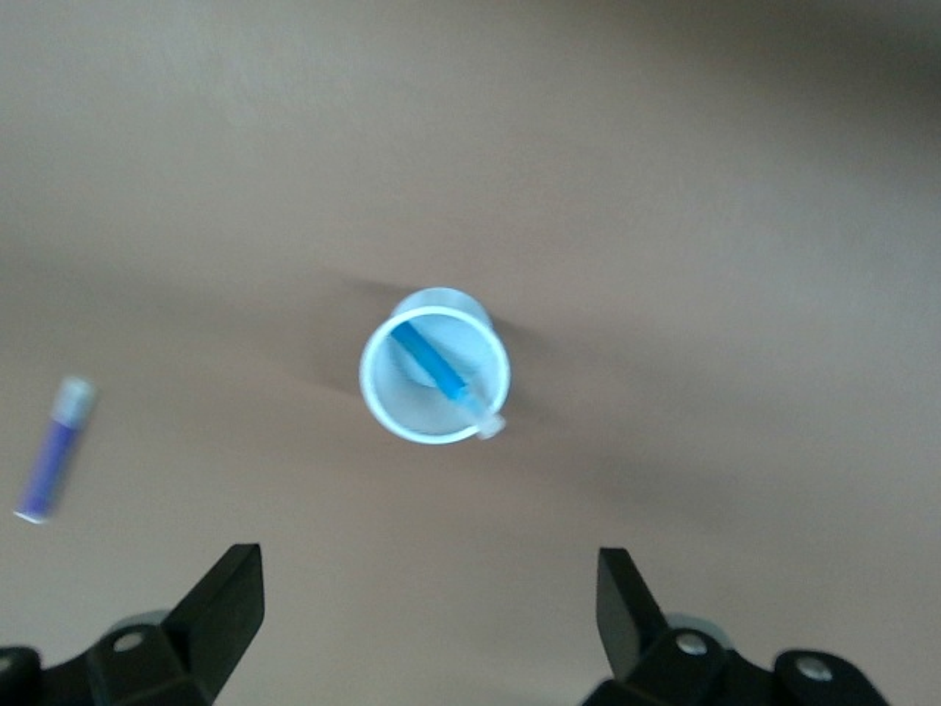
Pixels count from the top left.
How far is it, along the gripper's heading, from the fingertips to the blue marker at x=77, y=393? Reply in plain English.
Projected onto the approach axis, the distance from the fingertips to the blue marker at x=77, y=393 comes to 11.1 inches.
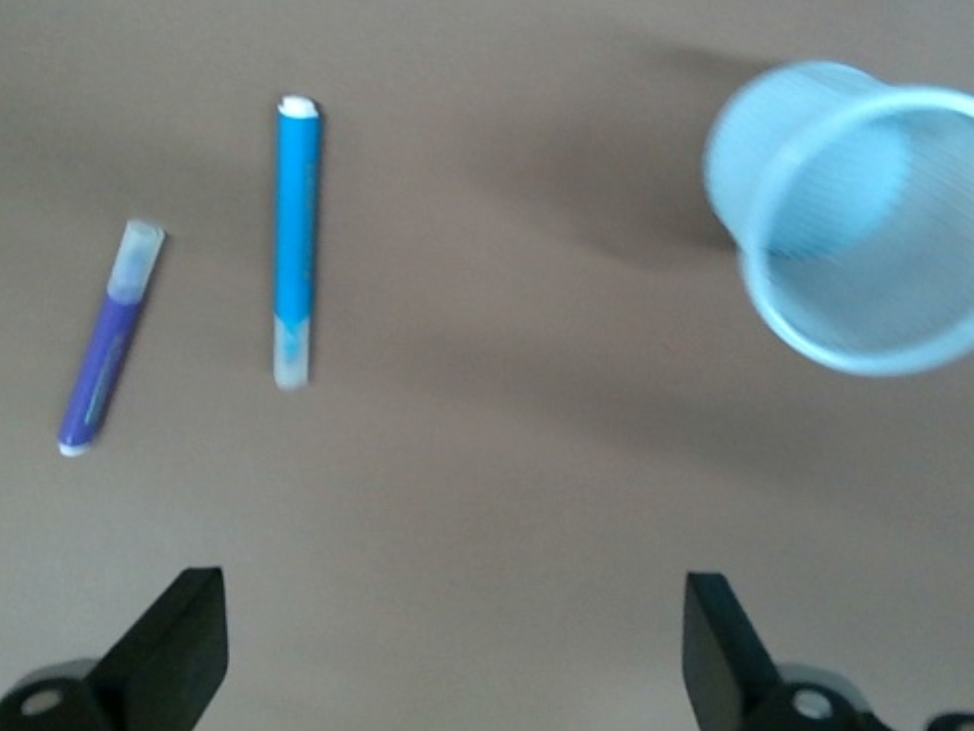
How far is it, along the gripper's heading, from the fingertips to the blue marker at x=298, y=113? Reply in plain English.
Projected onto the approach axis, the distance from the fingertips to the blue marker at x=298, y=113 comes to 6.4 inches.
